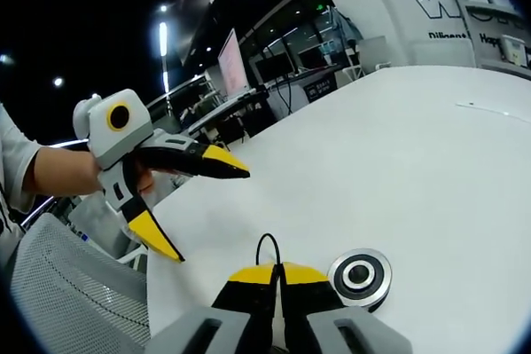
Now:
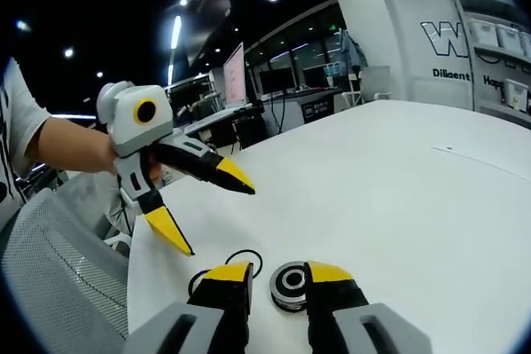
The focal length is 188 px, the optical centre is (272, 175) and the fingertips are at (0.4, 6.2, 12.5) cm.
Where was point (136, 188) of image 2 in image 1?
[119, 198]
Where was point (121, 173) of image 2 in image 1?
[105, 186]
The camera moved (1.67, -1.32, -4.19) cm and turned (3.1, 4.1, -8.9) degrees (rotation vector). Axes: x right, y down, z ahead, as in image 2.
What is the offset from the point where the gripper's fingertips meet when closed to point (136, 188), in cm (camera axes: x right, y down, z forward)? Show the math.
Same point in image 1: (119, 198)
Lens distortion: too large to triangulate
Estimated depth: about 14.3 cm
Right of the camera: about -12.8 cm
Down from the camera: about 1.3 cm
From the fingertips = (right, down, depth) - fingertips = (-12.8, 1.3, 14.3) - (0.4, 6.2, 12.5) = (-13.2, -4.9, 1.8) cm
Between the fingers? no
